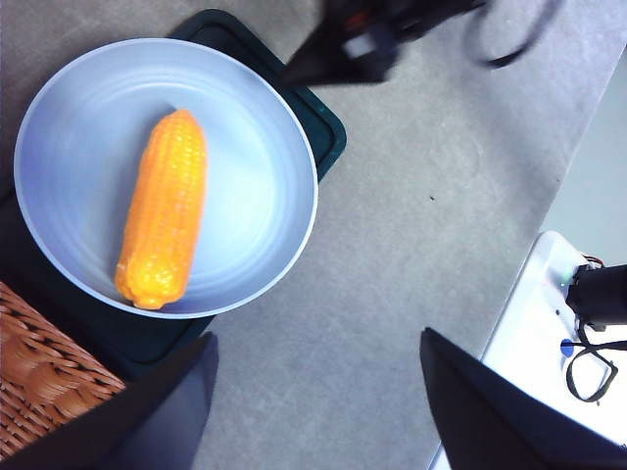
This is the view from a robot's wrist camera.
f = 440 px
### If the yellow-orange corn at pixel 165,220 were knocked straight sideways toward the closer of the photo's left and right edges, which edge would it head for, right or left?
left

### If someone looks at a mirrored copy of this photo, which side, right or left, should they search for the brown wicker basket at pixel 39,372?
right

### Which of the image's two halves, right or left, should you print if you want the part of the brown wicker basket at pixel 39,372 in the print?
left

